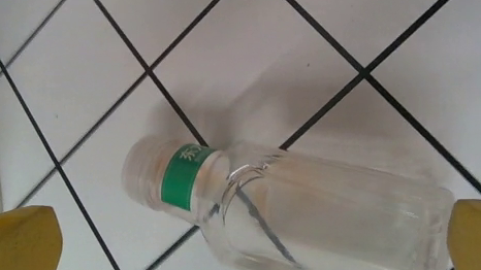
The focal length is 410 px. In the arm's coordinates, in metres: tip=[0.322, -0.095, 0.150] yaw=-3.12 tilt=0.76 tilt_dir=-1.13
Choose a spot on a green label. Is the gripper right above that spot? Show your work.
Green label: at (185, 164)
Where the gripper would land: (323, 198)
Gap right in the picture: about -0.074 m
Gap up in the picture: about 0.015 m
Picture right, in the arm's axes = (cos(yaw), sin(yaw)) = (cos(-3.12), sin(-3.12)) = (-1.000, -0.022)
Picture up, in the arm's axes = (-sin(yaw), cos(yaw)) = (0.022, -1.000)
Move = gap right * picture right + gap up * picture up = -0.074 * (-1.000, -0.022) + 0.015 * (0.022, -1.000) = (0.074, -0.013) m
New position = tip + move = (0.322, -0.095) + (0.074, -0.013) = (0.396, -0.108) m
Distance to move = sqrt(0.074^2 + (-0.013)^2) = 0.075 m
Lined up (within 0.02 m)? 0.075 >= 0.02, so no
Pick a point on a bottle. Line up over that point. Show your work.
Bottle: at (348, 236)
Where the gripper would land: (323, 198)
Gap right in the picture: about 0.009 m
Gap up in the picture: about -0.014 m
Picture right, in the arm's axes = (cos(yaw), sin(yaw)) = (cos(-3.12), sin(-3.12)) = (-1.000, -0.022)
Picture up, in the arm's axes = (-sin(yaw), cos(yaw)) = (0.022, -1.000)
Move = gap right * picture right + gap up * picture up = 0.009 * (-1.000, -0.022) + (-0.014) * (0.022, -1.000) = (-0.009, 0.014) m
New position = tip + move = (0.322, -0.095) + (-0.009, 0.014) = (0.313, -0.081) m
Distance to move = sqrt((-0.009)^2 + 0.014^2) = 0.017 m
Lined up before moving (within 0.02 m)? 0.017 < 0.02, so yes
